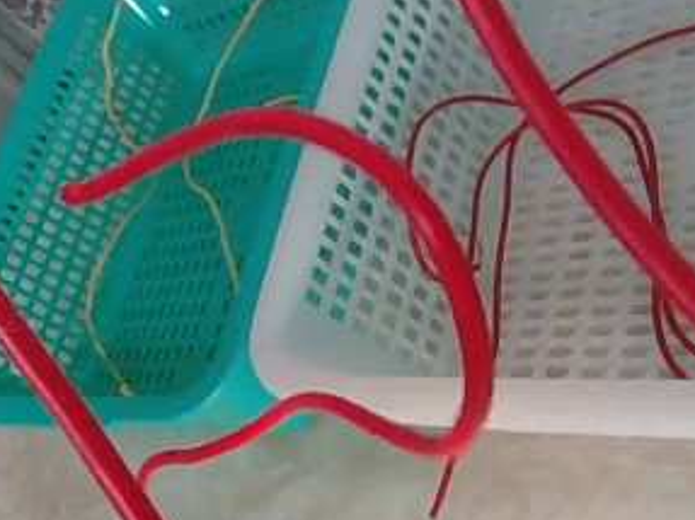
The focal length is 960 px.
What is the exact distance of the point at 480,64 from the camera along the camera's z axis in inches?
19.63

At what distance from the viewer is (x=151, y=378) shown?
0.559 meters

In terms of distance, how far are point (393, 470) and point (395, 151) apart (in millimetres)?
147

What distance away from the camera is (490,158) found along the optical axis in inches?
18.84

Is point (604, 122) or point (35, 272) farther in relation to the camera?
point (35, 272)

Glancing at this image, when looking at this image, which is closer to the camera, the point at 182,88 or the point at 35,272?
the point at 35,272

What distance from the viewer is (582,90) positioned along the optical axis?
1.607ft

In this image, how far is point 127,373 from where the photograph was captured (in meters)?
0.572

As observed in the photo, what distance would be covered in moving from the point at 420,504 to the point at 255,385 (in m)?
0.095

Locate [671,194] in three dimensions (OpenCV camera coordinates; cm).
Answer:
(13.6, -2.6, 43.2)

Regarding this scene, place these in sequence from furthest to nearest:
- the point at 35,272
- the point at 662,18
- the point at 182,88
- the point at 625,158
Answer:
1. the point at 182,88
2. the point at 35,272
3. the point at 662,18
4. the point at 625,158

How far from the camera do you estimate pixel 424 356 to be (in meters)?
0.433

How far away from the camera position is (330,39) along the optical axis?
17.84 inches

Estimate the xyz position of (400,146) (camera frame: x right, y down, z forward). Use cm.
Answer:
(2.3, -5.1, 46.0)

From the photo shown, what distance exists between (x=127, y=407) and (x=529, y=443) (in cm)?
17.3

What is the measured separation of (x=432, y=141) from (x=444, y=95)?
2.7cm

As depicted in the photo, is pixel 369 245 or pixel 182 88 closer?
pixel 369 245

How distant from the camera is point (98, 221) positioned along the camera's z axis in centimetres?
63.0

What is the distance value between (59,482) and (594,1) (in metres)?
0.402

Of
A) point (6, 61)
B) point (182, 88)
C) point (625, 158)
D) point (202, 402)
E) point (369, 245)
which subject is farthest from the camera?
point (6, 61)

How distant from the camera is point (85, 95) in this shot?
0.639 metres

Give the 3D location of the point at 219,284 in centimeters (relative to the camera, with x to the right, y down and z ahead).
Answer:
(-7.7, 1.5, 56.8)

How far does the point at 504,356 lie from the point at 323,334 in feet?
0.295
